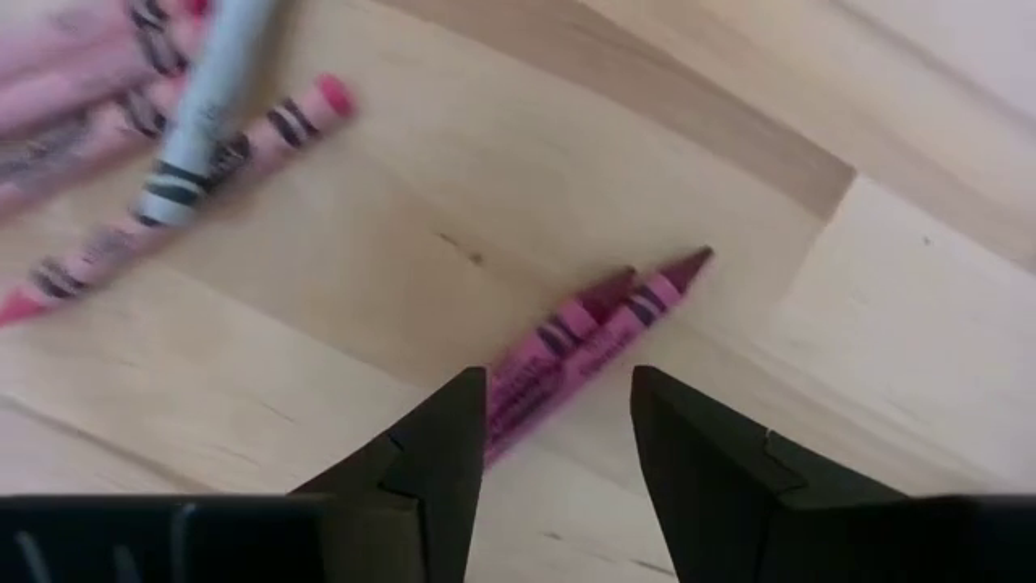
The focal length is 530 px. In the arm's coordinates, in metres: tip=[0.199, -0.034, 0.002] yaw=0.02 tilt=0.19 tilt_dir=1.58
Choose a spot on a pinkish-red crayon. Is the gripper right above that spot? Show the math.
Pinkish-red crayon: pixel (547, 345)
Spot straight below the gripper: (560, 370)
Offset right in the picture: about -0.003 m
Offset up in the picture: about 0.005 m
Picture right, in the arm's axes = (cos(yaw), sin(yaw)) = (cos(0.02), sin(0.02)) = (1.000, 0.020)
Picture up, in the arm's axes = (-sin(yaw), cos(yaw)) = (-0.020, 1.000)
Move = offset right * picture right + offset up * picture up = -0.003 * (1.000, 0.020) + 0.005 * (-0.020, 1.000) = (-0.003, 0.005) m
Goal = tip + move = (0.199, -0.034) + (-0.003, 0.005) = (0.196, -0.029) m
Distance to move = sqrt((-0.003)^2 + 0.005^2) = 0.006 m
Lined up (within 0.02 m)? 0.006 < 0.02, so yes
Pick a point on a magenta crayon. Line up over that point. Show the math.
Magenta crayon: pixel (659, 292)
Spot straight below the gripper: (560, 370)
Offset right in the picture: about 0.021 m
Offset up in the picture: about 0.018 m
Picture right, in the arm's axes = (cos(yaw), sin(yaw)) = (cos(0.02), sin(0.02)) = (1.000, 0.020)
Picture up, in the arm's axes = (-sin(yaw), cos(yaw)) = (-0.020, 1.000)
Move = offset right * picture right + offset up * picture up = 0.021 * (1.000, 0.020) + 0.018 * (-0.020, 1.000) = (0.021, 0.018) m
Goal = tip + move = (0.199, -0.034) + (0.021, 0.018) = (0.220, -0.016) m
Distance to move = sqrt(0.021^2 + 0.018^2) = 0.028 m
Lined up already (within 0.02 m)? 0.028 >= 0.02, so no
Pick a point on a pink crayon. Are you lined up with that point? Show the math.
Pink crayon: pixel (146, 55)
Spot straight below the gripper: (560, 370)
Offset right in the picture: about -0.083 m
Offset up in the picture: about 0.065 m
Picture right, in the arm's axes = (cos(yaw), sin(yaw)) = (cos(0.02), sin(0.02)) = (1.000, 0.020)
Picture up, in the arm's axes = (-sin(yaw), cos(yaw)) = (-0.020, 1.000)
Move = offset right * picture right + offset up * picture up = -0.083 * (1.000, 0.020) + 0.065 * (-0.020, 1.000) = (-0.084, 0.063) m
Goal = tip + move = (0.199, -0.034) + (-0.084, 0.063) = (0.115, 0.029) m
Distance to move = sqrt((-0.084)^2 + 0.063^2) = 0.105 m
Lined up (within 0.02 m)? 0.105 >= 0.02, so no
